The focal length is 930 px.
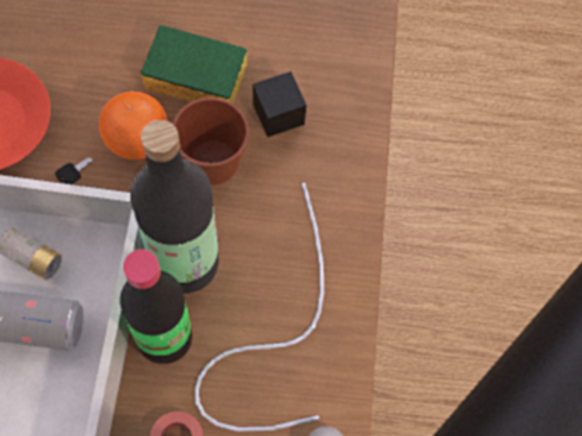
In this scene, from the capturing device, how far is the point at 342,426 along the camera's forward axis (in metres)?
0.976

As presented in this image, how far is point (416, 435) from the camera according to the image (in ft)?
5.877

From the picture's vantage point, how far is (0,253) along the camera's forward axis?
101.4 centimetres

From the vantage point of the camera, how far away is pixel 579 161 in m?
2.038

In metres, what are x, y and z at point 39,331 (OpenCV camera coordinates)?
(-0.257, 0.117, 0.953)

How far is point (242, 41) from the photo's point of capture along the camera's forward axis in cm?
115.6

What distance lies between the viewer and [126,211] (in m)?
1.013

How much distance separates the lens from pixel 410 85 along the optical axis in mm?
2095

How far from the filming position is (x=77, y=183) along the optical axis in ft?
3.520

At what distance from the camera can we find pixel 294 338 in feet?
3.319

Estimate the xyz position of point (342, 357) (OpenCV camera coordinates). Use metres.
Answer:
(0.056, 0.152, 1.006)
